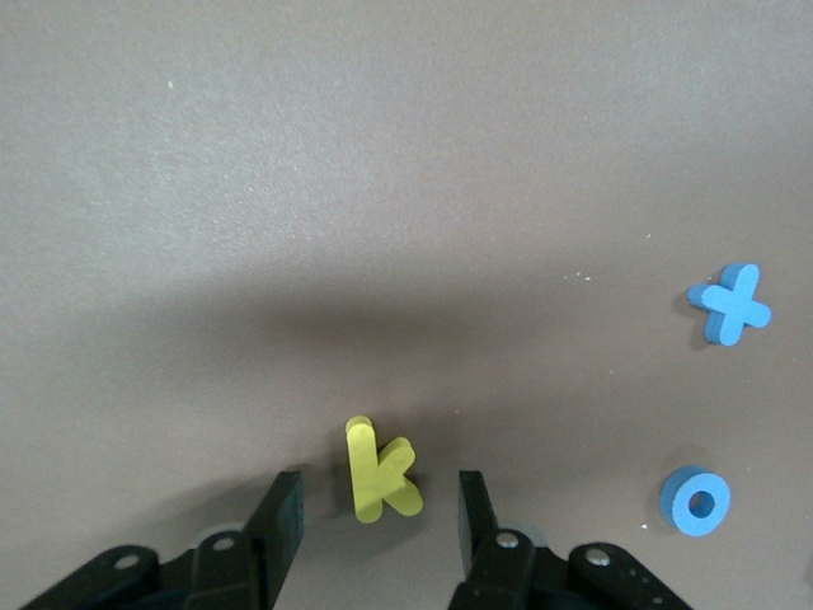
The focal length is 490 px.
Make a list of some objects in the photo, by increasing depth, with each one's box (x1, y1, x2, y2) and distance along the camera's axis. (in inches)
yellow letter k: [346, 416, 423, 524]; 6.1 in
blue plus sign: [687, 263, 771, 346]; 6.8 in
blue ring: [661, 465, 732, 536]; 7.4 in

